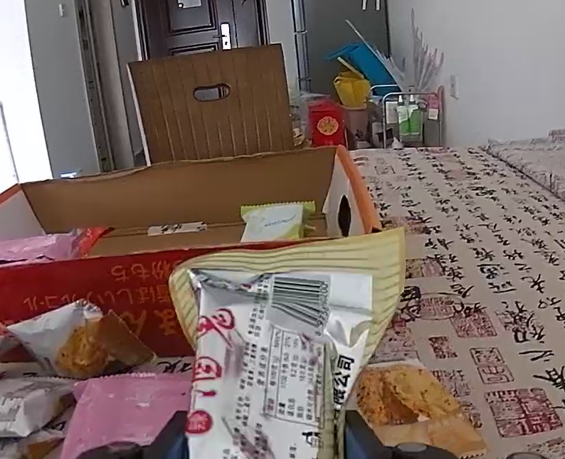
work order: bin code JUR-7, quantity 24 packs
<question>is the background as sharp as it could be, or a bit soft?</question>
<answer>it's a bit soft, with the fine details back there not very crisp.</answer>
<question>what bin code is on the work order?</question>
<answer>the bin code is JUR-7.</answer>
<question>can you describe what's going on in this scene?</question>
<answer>a gripper is at the bottom of the view with a snack packet right in front of it, and more wrapped snacks are lying around. behind them is an open cardboard box on a surface covered with a cloth printed with chinese characters. further back there's a room with a door and some colourful household items.</answer>
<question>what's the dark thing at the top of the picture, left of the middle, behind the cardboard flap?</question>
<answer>a dark door</answer>
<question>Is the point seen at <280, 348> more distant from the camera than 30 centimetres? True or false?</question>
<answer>false</answer>
